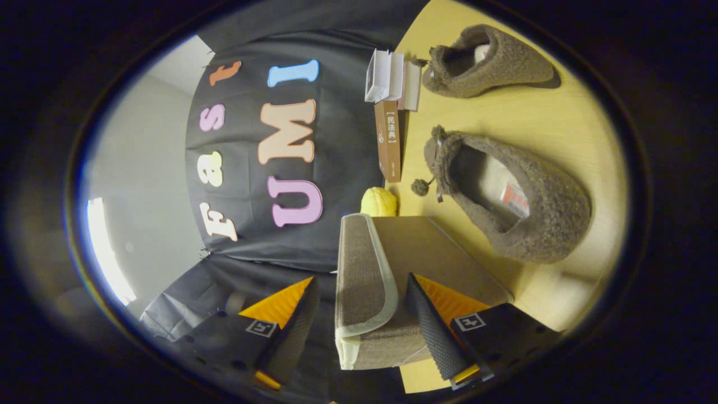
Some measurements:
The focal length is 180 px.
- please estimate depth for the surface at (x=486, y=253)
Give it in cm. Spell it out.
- Seventeen centimetres
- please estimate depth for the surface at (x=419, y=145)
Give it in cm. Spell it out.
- Forty centimetres
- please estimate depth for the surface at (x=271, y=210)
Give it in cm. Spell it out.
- One hundred one centimetres
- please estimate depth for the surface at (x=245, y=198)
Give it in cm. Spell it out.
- Ninety-seven centimetres
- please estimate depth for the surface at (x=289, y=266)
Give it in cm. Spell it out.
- One hundred sixteen centimetres
